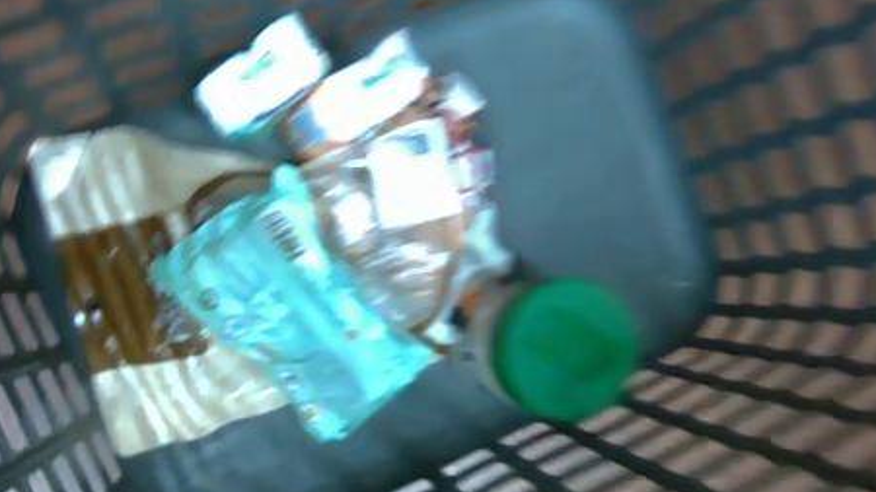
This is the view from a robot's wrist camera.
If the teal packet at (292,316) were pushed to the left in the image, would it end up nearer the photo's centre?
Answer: no
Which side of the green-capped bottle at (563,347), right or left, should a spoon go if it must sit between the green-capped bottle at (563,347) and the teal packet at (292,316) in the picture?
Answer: left
